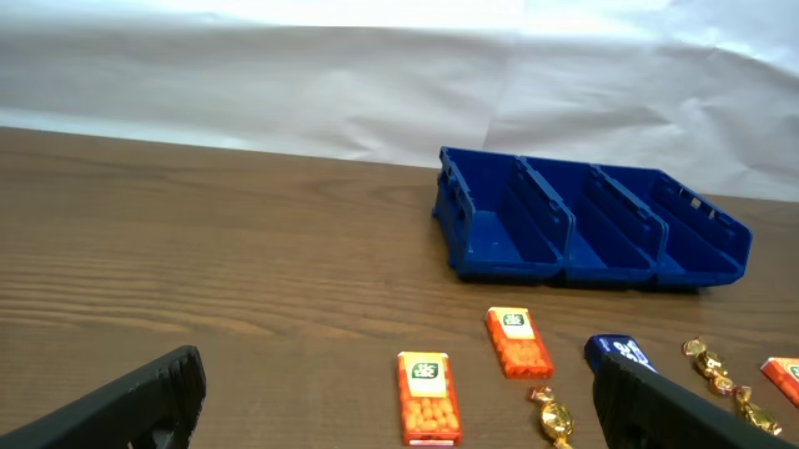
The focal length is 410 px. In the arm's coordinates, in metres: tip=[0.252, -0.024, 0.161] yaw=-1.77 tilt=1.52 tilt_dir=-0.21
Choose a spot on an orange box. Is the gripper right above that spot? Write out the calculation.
Orange box: at (428, 400)
Spot straight below the gripper: below the image
Offset right in the image ≈ 0.043 m
Offset up in the image ≈ 0.111 m
Image right, in the arm's axes = (cos(yaw), sin(yaw)) = (cos(-1.77), sin(-1.77)) = (-0.198, -0.980)
Image up, in the arm's axes = (-sin(yaw), cos(yaw)) = (0.980, -0.198)
Move = offset right × image right + offset up × image up = 0.043 × (-0.198, -0.980) + 0.111 × (0.980, -0.198) = (0.100, -0.064) m
Target = tip + move = (0.252, -0.024) + (0.100, -0.064) = (0.352, -0.088) m
Length of the move = √(0.100² + (-0.064)²) = 0.119 m
Lined up (within 0.02 m)? 0.119 ≥ 0.02, so no
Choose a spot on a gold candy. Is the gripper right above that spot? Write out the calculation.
Gold candy: at (556, 417)
Spot straight below the gripper: below the image
Offset right in the image ≈ 0.130 m
Offset up in the image ≈ 0.113 m
Image right, in the arm's axes = (cos(yaw), sin(yaw)) = (cos(-1.77), sin(-1.77)) = (-0.198, -0.980)
Image up, in the arm's axes = (-sin(yaw), cos(yaw)) = (0.980, -0.198)
Move = offset right × image right + offset up × image up = 0.130 × (-0.198, -0.980) + 0.113 × (0.980, -0.198) = (0.085, -0.150) m
Target = tip + move = (0.252, -0.024) + (0.085, -0.150) = (0.337, -0.174) m
Length of the move = √(0.085² + (-0.150)²) = 0.172 m
Lined up (within 0.02 m)? 0.172 ≥ 0.02, so no
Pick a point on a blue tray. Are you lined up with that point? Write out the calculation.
Blue tray: at (547, 220)
Spot straight below the gripper: below the image
Offset right in the image ≈ 0.156 m
Offset up in the image ≈ 0.297 m
Image right, in the arm's axes = (cos(yaw), sin(yaw)) = (cos(-1.77), sin(-1.77)) = (-0.198, -0.980)
Image up, in the arm's axes = (-sin(yaw), cos(yaw)) = (0.980, -0.198)
Move = offset right × image right + offset up × image up = 0.156 × (-0.198, -0.980) + 0.297 × (0.980, -0.198) = (0.260, -0.212) m
Target = tip + move = (0.252, -0.024) + (0.260, -0.212) = (0.512, -0.236) m
Length of the move = √(0.260² + (-0.212)²) = 0.335 m
Lined up (within 0.02 m)? 0.335 ≥ 0.02, so no
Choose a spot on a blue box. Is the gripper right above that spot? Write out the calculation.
Blue box: at (606, 343)
Spot straight below the gripper: below the image
Offset right in the image ≈ 0.186 m
Offset up in the image ≈ 0.178 m
Image right, in the arm's axes = (cos(yaw), sin(yaw)) = (cos(-1.77), sin(-1.77)) = (-0.198, -0.980)
Image up, in the arm's axes = (-sin(yaw), cos(yaw)) = (0.980, -0.198)
Move = offset right × image right + offset up × image up = 0.186 × (-0.198, -0.980) + 0.178 × (0.980, -0.198) = (0.138, -0.218) m
Target = tip + move = (0.252, -0.024) + (0.138, -0.218) = (0.390, -0.242) m
Length of the move = √(0.138² + (-0.218)²) = 0.258 m
Lined up (within 0.02 m)? 0.258 ≥ 0.02, so no
